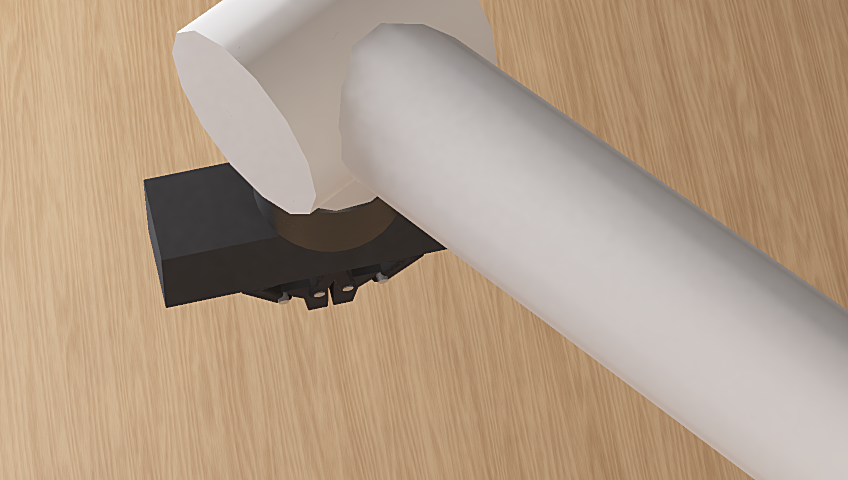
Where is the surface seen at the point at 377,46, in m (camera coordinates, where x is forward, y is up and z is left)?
(1.036, 0.066, 0.016)

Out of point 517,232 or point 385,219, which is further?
point 385,219

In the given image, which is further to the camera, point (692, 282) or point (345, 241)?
point (345, 241)

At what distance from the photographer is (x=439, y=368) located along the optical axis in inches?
66.47

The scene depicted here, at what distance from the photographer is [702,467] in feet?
5.443

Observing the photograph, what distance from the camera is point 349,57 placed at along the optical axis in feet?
3.403

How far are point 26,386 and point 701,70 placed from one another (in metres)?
0.439

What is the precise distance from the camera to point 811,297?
0.949m

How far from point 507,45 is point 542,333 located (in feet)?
0.642

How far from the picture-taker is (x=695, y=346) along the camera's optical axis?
0.946 metres

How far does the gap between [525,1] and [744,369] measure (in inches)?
35.45

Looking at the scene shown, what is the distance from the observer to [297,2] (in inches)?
41.02

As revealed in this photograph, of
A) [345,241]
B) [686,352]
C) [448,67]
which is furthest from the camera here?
[345,241]

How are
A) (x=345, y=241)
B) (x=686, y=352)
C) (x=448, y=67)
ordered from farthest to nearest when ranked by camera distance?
(x=345, y=241) > (x=448, y=67) > (x=686, y=352)

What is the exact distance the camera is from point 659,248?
96.4cm

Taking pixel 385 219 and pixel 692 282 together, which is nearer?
pixel 692 282

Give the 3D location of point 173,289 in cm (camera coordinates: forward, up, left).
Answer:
(120.1, -2.0, 9.9)

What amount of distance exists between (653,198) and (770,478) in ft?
0.337

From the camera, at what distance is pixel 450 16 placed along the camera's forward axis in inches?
41.47

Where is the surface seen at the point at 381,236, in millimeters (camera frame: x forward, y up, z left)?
(1202, 1, 17)

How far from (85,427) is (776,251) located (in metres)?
0.403

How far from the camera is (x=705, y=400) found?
3.100 feet

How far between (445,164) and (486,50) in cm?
7.6
